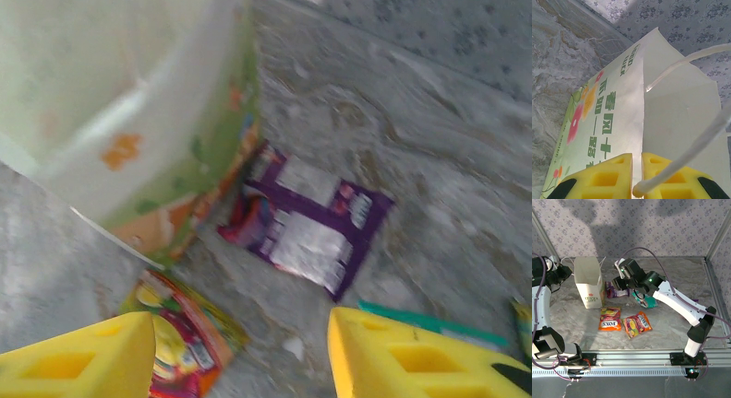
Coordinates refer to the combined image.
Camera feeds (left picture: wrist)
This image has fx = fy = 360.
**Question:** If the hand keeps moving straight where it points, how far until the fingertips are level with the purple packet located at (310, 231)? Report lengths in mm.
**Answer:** ~256 mm

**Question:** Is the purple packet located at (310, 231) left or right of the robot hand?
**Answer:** right

